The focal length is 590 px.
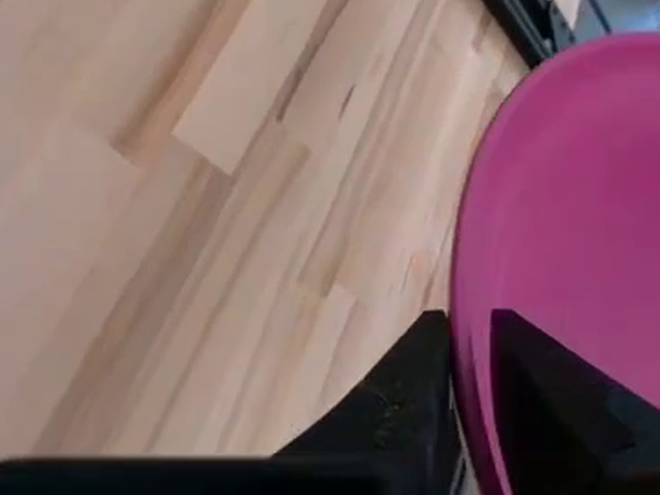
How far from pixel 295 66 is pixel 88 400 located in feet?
0.759

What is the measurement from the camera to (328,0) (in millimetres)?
416

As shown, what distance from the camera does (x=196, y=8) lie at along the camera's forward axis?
1.144 ft

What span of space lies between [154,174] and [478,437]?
27.1 cm

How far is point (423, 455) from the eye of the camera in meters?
0.058

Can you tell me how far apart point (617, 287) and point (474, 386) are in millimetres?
66

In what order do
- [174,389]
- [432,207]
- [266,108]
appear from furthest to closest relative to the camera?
[432,207]
[266,108]
[174,389]

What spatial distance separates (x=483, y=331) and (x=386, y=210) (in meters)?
0.341

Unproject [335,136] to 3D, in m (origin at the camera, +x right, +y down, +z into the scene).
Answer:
(0.005, -0.077, 0.412)

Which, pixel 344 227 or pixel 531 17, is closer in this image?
pixel 344 227

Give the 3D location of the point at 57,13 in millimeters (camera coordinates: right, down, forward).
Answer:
(-129, -112, 301)

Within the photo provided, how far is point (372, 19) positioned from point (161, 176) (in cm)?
21.4

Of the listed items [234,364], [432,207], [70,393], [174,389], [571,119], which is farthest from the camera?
[432,207]

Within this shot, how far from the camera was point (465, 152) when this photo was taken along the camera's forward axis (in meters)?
0.510

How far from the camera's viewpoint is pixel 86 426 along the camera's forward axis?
11.71 inches

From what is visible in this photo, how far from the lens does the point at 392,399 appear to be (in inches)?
2.76

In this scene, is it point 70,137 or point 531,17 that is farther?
point 531,17

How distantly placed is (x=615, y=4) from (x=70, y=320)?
3.335m

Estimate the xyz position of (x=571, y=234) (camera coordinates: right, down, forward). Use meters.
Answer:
(0.057, -0.003, 0.134)

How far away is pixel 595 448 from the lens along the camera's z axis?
5.8 cm

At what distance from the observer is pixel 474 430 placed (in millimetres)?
90

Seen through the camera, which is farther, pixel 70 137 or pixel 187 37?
pixel 187 37

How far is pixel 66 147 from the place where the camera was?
300 millimetres
